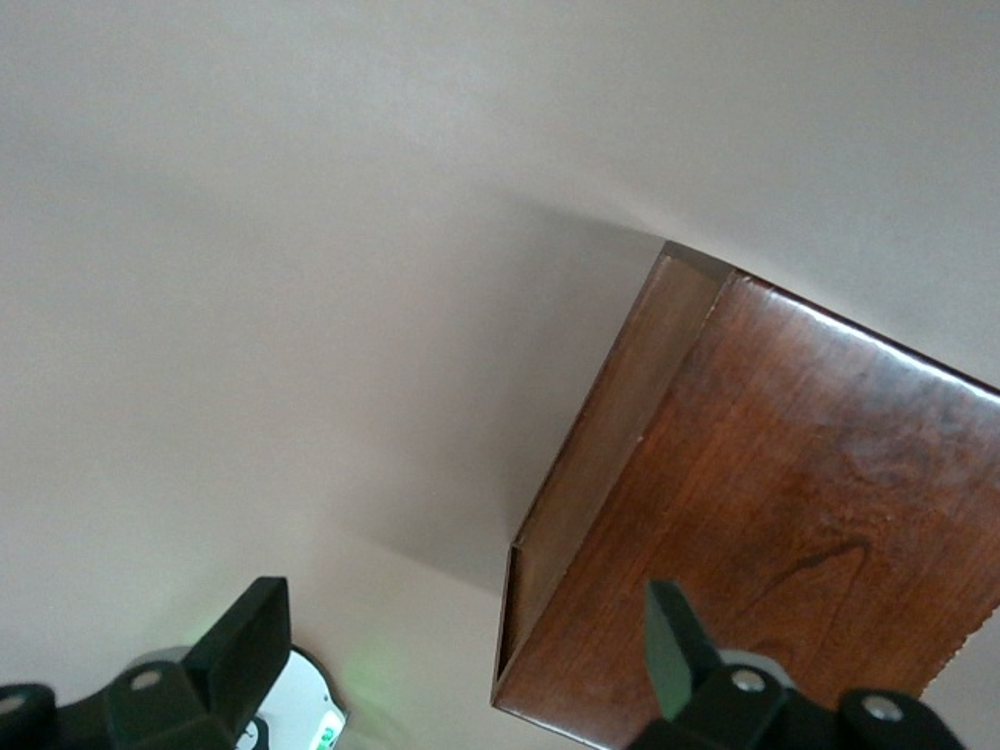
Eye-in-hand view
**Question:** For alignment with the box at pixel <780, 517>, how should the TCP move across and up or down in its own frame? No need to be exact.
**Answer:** The gripper should go 18 centimetres right and 4 centimetres down.

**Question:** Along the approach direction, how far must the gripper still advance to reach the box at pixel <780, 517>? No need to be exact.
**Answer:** 21 centimetres forward.

